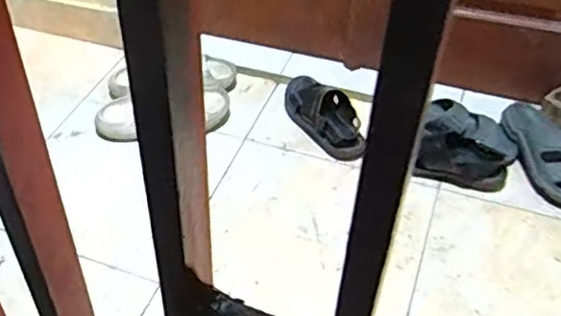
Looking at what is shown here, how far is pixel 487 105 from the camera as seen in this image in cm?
144.5

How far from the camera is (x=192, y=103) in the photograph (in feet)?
0.89

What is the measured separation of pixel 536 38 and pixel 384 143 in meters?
0.41

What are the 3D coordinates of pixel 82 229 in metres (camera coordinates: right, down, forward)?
(-0.449, 0.161, 1.366)

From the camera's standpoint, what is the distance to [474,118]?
139.4 cm

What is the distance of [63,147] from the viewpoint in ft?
4.45

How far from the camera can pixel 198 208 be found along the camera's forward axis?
0.30 meters

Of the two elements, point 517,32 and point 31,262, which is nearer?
point 31,262

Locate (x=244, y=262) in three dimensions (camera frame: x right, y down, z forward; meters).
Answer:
(-0.068, 0.192, 1.139)

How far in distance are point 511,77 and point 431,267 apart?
54.9 centimetres

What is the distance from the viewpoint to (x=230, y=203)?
3.950 feet

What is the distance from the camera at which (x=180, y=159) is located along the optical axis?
0.27 metres

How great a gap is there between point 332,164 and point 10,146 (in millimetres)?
1038

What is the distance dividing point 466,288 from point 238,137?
553mm

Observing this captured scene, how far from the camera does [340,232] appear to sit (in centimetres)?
116.2

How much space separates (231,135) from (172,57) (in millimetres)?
1128

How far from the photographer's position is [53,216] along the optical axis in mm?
362

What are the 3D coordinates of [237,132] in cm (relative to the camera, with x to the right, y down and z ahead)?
(-9.7, -5.6, 137.5)

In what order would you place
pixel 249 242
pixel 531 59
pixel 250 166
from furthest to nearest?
pixel 531 59
pixel 250 166
pixel 249 242

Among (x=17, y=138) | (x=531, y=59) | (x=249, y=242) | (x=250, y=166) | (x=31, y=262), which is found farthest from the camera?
(x=531, y=59)

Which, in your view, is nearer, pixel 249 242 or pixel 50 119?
pixel 249 242

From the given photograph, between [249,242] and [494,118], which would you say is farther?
[494,118]

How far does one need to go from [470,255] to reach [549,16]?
1.832 feet
